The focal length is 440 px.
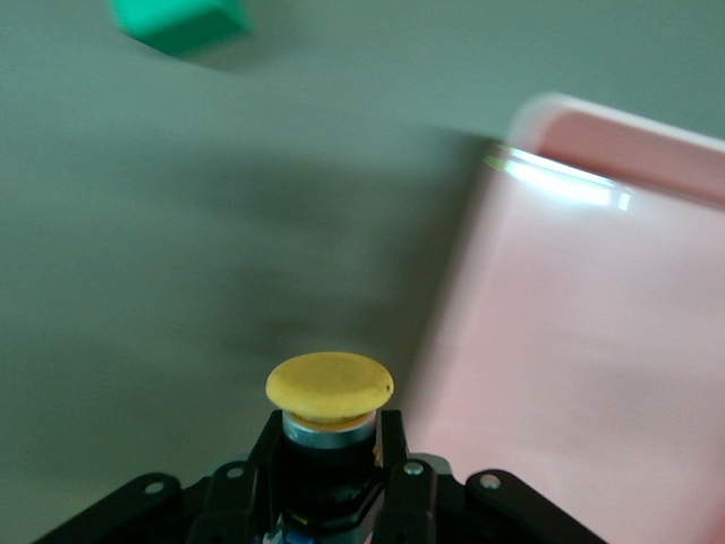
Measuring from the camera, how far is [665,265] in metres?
0.27

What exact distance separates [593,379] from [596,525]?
11.6 cm

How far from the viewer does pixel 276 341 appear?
30.4cm

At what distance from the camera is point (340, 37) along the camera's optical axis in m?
0.25

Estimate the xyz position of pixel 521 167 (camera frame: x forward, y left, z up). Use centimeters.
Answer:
(25.9, -9.3, 6.3)

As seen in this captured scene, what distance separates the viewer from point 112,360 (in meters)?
0.32

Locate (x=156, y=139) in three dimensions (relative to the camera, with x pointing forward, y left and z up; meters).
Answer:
(0.277, 0.133, 0.085)

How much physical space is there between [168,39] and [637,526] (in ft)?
1.45

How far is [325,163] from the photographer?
272 millimetres

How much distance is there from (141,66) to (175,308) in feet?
0.51

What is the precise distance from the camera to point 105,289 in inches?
12.04

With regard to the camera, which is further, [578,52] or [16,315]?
[16,315]

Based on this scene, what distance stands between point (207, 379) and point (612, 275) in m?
0.28

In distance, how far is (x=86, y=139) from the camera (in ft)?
0.92

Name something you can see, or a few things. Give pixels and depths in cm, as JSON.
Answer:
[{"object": "button", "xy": [330, 399], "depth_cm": 13.4}]

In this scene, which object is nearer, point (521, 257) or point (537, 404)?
point (521, 257)

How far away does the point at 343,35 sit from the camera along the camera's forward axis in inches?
9.96
